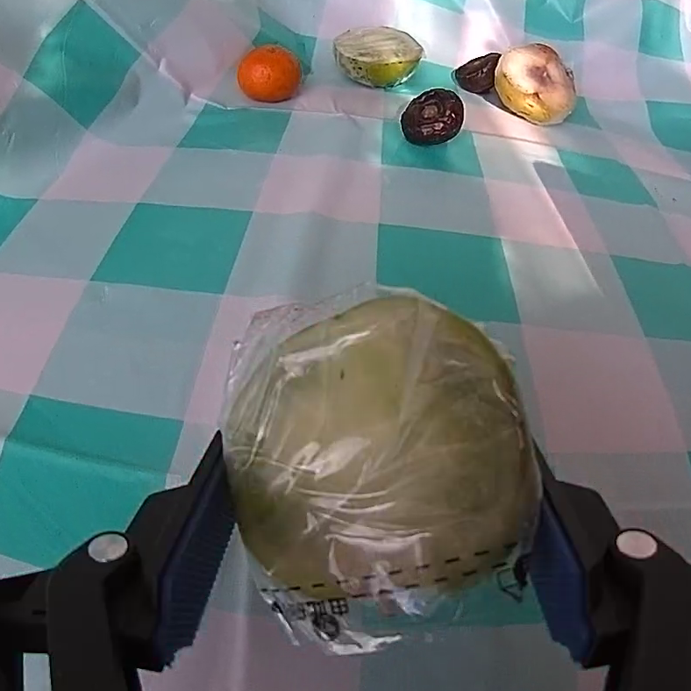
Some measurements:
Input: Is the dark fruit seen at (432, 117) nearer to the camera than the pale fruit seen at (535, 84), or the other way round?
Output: the dark fruit
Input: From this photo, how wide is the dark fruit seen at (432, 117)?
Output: 3.6 cm
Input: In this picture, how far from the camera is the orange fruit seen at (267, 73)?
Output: 31.0 cm
